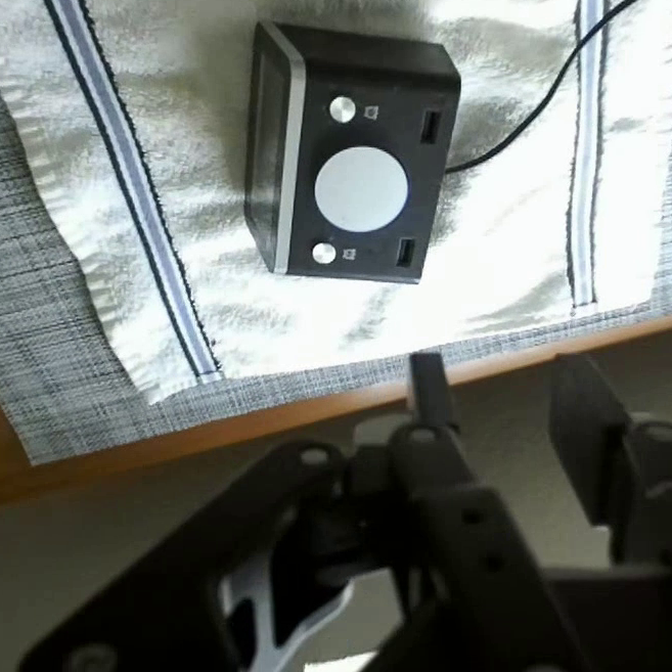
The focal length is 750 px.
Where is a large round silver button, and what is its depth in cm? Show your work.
Position in the image: (360, 189)
Endpoints: (315, 189), (407, 189)
Apparent span = 407 - 315 = 92 px
Actual span ≈ 3.9 cm
Distance from the camera = focal length * actual span / apparent span = 750 * 3.9 / 92 = 31.8 cm
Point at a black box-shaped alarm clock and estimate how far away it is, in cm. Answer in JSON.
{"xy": [351, 92], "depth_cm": 29.3}
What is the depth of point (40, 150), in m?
0.35
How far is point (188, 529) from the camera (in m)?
0.10
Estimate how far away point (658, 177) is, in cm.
40.7
